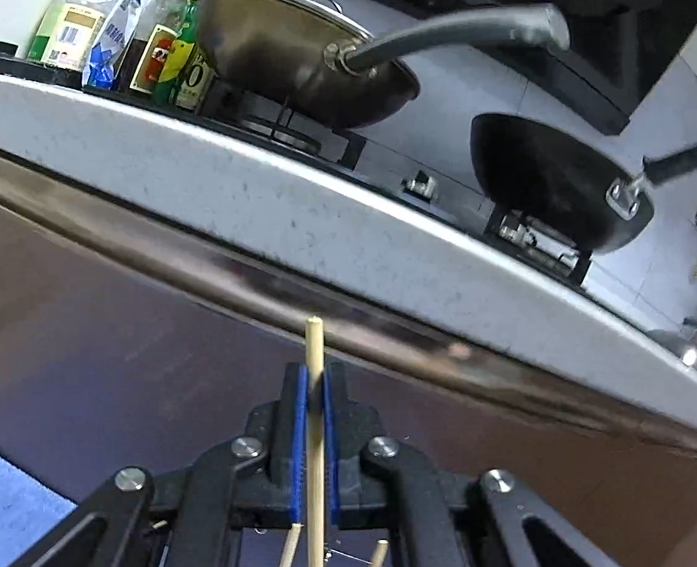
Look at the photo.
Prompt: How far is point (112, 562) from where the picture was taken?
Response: approximately 4.1 centimeters

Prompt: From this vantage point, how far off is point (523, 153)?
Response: approximately 41.0 centimeters

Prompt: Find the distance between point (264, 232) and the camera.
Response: approximately 17.0 centimeters

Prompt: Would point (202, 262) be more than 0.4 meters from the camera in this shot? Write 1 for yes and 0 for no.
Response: 0

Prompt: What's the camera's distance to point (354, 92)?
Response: approximately 38.0 centimeters

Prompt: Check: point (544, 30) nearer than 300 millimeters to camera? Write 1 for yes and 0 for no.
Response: 1

